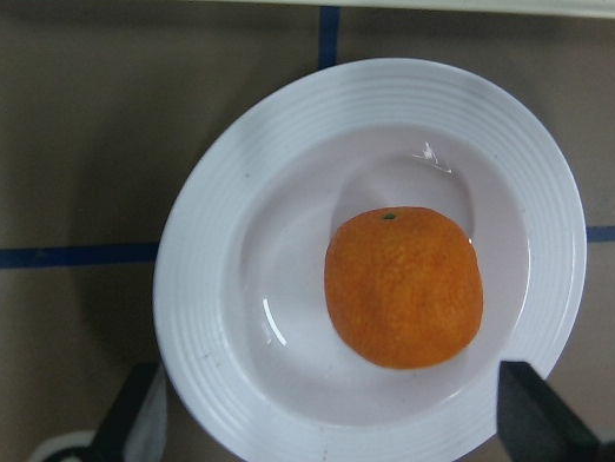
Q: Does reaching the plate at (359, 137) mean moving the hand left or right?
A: Right!
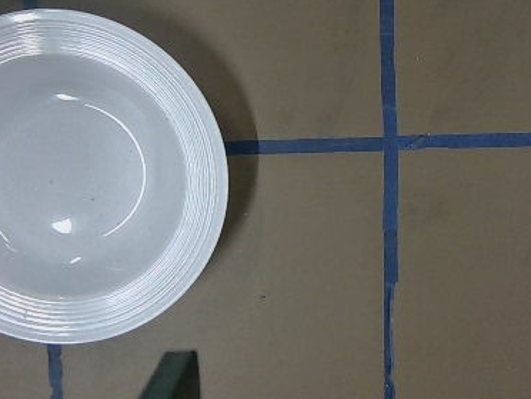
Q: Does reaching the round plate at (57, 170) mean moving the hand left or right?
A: Left!
